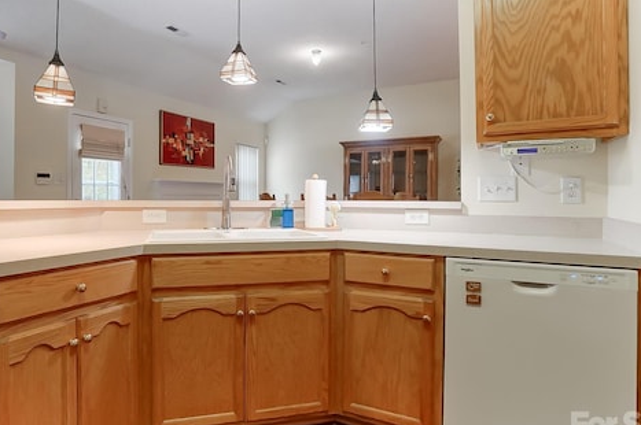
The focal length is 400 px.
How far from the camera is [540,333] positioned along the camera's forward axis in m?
1.46

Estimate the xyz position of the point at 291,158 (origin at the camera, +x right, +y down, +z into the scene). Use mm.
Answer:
(-539, -966, 7004)

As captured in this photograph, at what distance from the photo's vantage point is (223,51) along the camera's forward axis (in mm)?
4550

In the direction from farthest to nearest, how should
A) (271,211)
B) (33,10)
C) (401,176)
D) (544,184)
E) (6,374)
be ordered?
(401,176)
(33,10)
(271,211)
(544,184)
(6,374)

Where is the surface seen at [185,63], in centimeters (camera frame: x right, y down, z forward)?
(-167, -184, 468)

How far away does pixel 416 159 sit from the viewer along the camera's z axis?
18.6 ft

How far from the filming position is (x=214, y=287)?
61.4 inches

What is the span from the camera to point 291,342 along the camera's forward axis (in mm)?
1679

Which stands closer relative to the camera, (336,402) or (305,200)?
(336,402)

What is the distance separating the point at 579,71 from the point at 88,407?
2100mm

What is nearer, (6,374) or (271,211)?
(6,374)

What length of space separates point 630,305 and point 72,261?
1758mm

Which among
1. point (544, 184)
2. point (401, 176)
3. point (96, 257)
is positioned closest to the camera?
point (96, 257)

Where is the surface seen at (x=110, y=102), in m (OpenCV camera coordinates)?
(-2.54, -1.34, 4.50)

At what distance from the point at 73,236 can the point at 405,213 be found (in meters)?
1.60

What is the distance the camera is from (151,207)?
1.97m

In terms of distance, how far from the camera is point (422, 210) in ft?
6.91

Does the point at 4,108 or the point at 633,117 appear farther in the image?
the point at 4,108

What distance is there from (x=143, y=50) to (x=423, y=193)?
397 centimetres

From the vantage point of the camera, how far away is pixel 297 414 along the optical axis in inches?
66.9

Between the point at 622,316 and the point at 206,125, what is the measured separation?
5.48 meters

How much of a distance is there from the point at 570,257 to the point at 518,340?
1.09 feet

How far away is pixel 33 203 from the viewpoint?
159 cm
